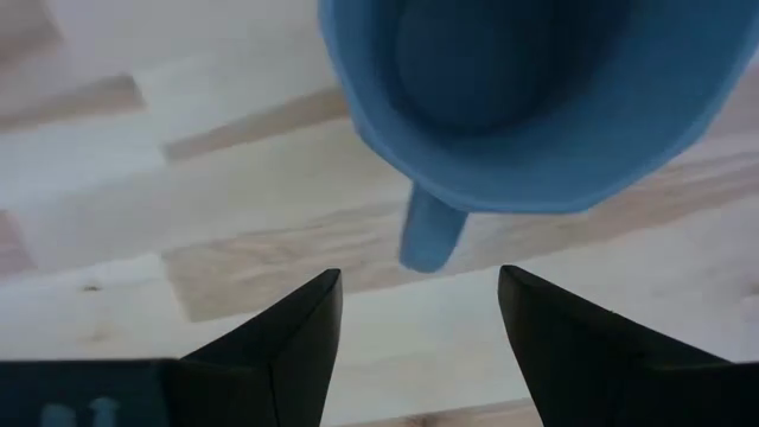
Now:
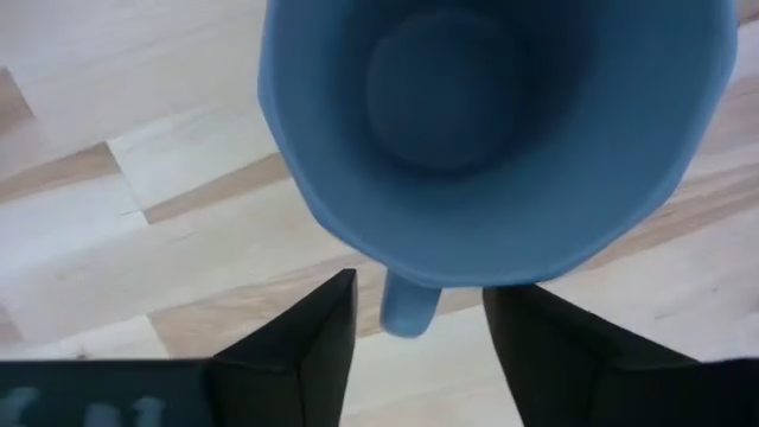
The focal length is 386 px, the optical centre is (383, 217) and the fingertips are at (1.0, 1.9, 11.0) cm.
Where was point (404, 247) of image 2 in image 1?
[436, 168]
